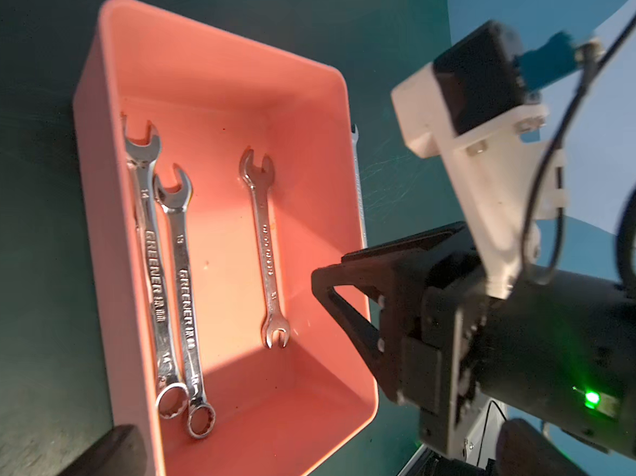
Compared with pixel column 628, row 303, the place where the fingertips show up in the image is lower.
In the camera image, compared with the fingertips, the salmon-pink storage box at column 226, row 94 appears higher.
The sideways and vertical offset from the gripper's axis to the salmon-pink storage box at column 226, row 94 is 67 mm to the left and 40 mm up.
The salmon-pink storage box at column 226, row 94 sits 208 mm from the gripper's fingertips.
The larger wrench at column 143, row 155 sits 187 mm from the gripper's fingertips.
